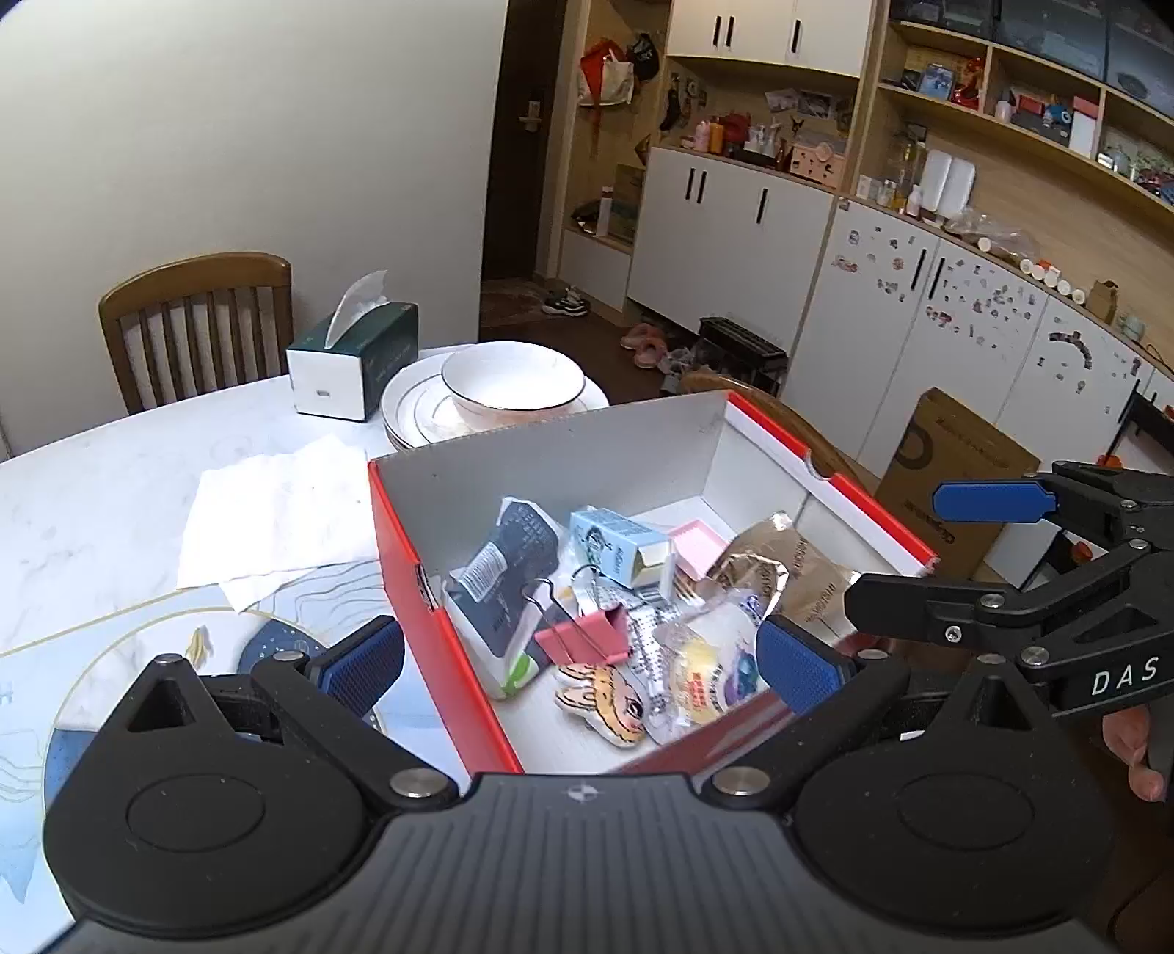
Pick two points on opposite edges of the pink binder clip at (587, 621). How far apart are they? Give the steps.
Real size ≈ 4.9 cm
Edge pixels: (541, 621), (625, 621)
Apparent size = 625 - 541 = 84 px
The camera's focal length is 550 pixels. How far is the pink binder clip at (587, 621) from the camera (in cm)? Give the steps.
Depth = focal length × real size / apparent size = 550 × 4.9 / 84 = 32.1 cm
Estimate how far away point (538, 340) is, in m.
2.531
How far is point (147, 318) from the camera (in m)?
0.848
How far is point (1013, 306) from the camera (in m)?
1.194
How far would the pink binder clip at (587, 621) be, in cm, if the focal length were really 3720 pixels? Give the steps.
Depth = focal length × real size / apparent size = 3720 × 4.9 / 84 = 217.0 cm
